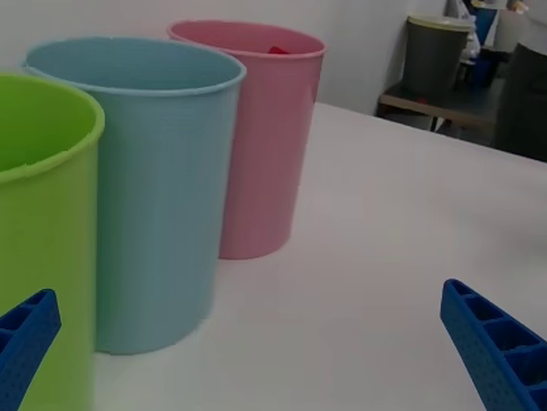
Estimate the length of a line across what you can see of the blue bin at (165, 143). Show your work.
Physical size ~ 26.0 cm
Edge pixels: (127, 38), (200, 322)
Size in the image = sqrt((200 - 127)**2 + (322 - 38)**2) = 293 px
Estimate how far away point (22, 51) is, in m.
0.449
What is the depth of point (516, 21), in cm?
241.6
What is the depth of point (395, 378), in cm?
42.0
